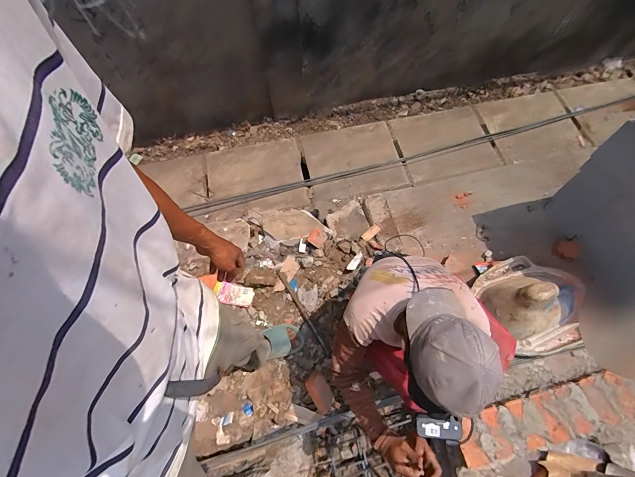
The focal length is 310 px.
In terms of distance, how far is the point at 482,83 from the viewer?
2145 millimetres

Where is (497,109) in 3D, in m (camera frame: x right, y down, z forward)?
(1.161, -0.832, 2.023)

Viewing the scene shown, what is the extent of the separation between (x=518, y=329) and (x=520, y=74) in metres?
1.83

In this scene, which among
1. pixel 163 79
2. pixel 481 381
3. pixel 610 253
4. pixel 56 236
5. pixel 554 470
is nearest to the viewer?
pixel 56 236

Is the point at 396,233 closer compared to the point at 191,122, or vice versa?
the point at 396,233

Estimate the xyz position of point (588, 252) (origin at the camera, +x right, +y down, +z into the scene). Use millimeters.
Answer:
(1225, 65, 1419)

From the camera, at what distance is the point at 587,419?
112.7 centimetres

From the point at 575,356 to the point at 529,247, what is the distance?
490mm

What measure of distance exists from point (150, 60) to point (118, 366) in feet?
5.82

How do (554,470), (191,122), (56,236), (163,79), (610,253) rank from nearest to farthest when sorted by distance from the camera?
(56,236) < (554,470) < (610,253) < (163,79) < (191,122)

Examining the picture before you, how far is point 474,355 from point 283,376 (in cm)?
92.8

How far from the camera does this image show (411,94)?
83.64 inches

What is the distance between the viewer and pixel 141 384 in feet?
1.09

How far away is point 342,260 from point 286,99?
1098 millimetres

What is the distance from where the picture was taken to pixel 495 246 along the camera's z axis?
1.52 meters

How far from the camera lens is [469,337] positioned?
604 mm

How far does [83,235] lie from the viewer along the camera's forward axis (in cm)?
23.5

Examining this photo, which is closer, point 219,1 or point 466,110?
point 219,1

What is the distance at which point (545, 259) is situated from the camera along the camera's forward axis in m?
1.45

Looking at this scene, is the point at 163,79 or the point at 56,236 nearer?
the point at 56,236

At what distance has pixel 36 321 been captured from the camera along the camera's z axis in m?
0.20

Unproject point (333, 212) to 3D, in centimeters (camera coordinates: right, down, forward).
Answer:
(8.7, -14.4, 170.5)

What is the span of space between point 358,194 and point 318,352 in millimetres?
931
